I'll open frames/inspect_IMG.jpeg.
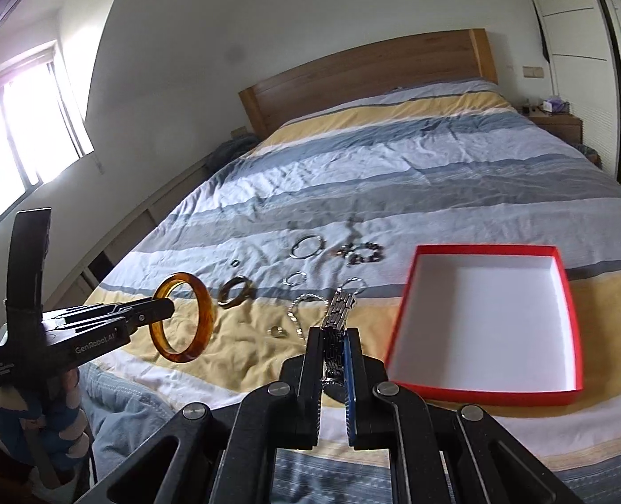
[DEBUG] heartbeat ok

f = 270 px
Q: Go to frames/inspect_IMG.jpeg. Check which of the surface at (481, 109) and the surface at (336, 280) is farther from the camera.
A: The surface at (481, 109)
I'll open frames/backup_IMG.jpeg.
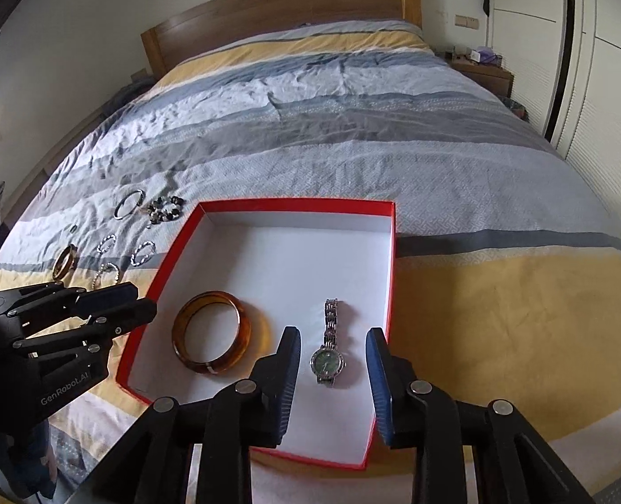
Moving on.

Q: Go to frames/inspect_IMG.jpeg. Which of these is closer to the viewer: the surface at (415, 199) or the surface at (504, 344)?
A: The surface at (504, 344)
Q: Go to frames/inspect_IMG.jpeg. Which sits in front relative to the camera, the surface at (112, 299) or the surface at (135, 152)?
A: The surface at (112, 299)
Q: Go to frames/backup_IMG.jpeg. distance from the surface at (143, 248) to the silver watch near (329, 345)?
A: 10.8 inches
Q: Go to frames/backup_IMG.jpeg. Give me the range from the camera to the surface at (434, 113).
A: 16.4 inches
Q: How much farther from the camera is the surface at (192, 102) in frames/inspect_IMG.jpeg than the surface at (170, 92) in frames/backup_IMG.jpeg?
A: 34.5 inches
